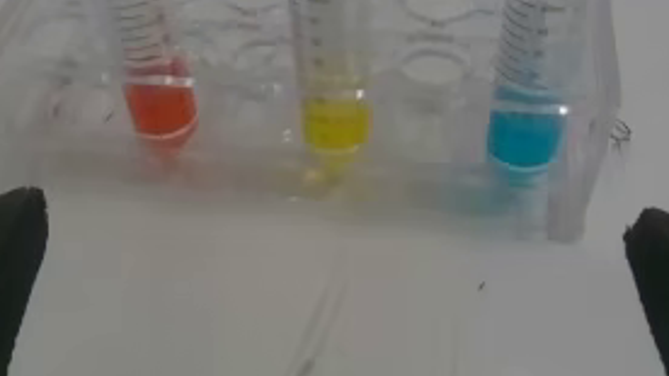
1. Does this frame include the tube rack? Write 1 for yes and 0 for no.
1
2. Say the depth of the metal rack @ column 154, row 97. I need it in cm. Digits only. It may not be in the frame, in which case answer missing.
missing
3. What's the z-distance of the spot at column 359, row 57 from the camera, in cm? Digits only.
30.1
